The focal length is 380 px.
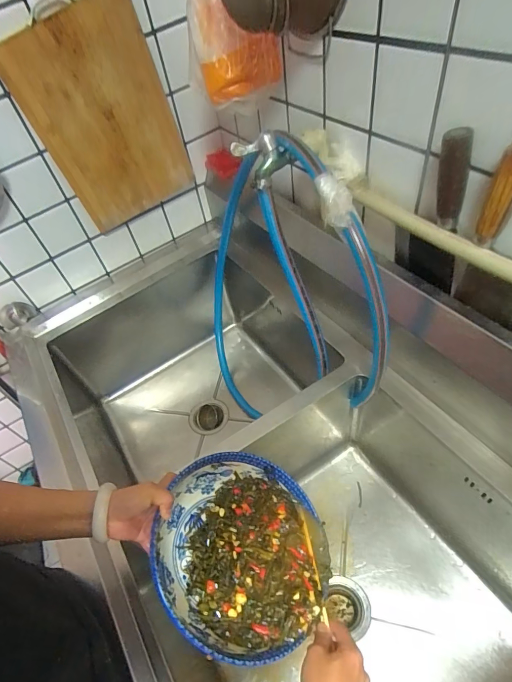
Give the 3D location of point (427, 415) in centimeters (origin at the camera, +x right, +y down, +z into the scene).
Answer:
(27.1, 12.3, 62.6)

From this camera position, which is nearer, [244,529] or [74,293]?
[244,529]

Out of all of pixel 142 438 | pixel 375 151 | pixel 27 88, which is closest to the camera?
pixel 375 151

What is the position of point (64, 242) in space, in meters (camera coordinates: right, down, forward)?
(-0.452, -0.227, 0.888)

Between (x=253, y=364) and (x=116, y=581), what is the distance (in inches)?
28.36

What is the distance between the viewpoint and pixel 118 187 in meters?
0.871

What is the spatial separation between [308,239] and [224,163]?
1.028 feet

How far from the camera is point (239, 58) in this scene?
0.637m

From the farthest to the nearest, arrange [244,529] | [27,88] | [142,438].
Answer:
[142,438]
[27,88]
[244,529]

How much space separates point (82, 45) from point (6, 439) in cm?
101.5

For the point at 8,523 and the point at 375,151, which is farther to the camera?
the point at 375,151

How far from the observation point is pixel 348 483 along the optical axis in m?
0.836

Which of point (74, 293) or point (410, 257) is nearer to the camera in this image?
point (410, 257)

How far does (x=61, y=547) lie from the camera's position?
0.521m

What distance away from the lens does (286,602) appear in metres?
0.456

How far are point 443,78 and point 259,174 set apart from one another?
245mm

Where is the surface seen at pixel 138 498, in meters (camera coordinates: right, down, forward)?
(-0.143, 0.191, 0.429)

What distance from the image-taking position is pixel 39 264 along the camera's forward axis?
2.899 ft

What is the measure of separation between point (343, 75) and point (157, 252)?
605 millimetres

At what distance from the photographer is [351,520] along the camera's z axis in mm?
780

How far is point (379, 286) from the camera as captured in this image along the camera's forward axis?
582mm

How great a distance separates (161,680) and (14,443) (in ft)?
3.112

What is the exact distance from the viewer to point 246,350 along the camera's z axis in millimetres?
1149
